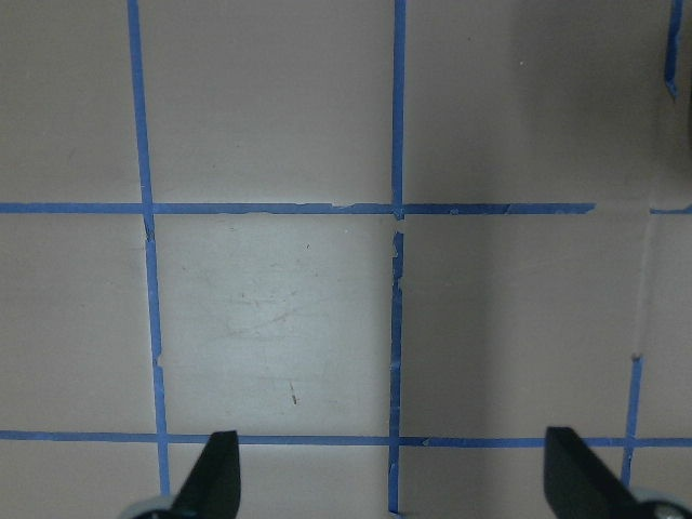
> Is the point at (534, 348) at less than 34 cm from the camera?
no
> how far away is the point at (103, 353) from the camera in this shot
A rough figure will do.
51 cm
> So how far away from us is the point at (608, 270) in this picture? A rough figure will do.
48 cm
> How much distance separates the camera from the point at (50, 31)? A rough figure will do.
45 cm
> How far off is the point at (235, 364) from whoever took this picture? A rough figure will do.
51 cm
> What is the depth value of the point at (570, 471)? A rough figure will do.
13 cm
